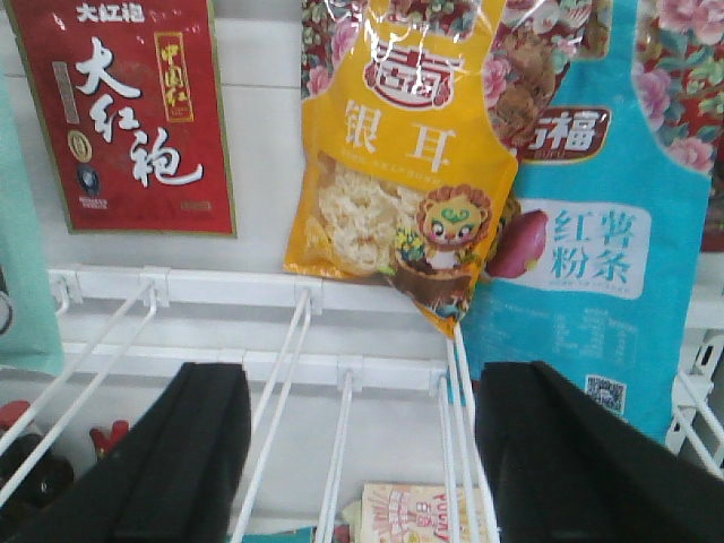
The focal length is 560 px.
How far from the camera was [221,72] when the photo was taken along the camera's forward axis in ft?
1.524

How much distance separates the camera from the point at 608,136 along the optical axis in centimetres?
37.4

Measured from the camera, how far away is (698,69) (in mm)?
335

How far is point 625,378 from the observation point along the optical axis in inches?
16.87

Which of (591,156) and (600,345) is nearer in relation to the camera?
(591,156)

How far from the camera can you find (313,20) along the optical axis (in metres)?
0.422

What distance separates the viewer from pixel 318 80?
44.1 centimetres

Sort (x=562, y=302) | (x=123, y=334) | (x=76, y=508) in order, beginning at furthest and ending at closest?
(x=123, y=334) → (x=562, y=302) → (x=76, y=508)

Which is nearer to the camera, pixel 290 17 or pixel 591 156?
pixel 591 156

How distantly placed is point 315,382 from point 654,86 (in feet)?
1.330

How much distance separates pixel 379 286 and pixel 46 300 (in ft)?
1.027

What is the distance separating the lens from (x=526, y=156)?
15.68 inches

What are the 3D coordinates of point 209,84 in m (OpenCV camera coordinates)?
(-0.114, -0.132, 0.423)

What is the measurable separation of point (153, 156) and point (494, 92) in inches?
10.51

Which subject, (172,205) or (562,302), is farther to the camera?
(172,205)

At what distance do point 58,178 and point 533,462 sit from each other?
0.480 metres

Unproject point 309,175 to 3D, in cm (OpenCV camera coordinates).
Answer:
(-4.6, -7.3, 48.8)

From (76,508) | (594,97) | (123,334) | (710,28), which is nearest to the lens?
(76,508)

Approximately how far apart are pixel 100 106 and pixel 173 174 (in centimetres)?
7.2

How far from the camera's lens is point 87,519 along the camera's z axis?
0.072 metres

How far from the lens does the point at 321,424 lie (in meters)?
0.650

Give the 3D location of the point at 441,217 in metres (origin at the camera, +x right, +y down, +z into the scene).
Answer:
(0.060, -0.031, 0.416)

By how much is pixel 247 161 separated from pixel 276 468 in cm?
39.4
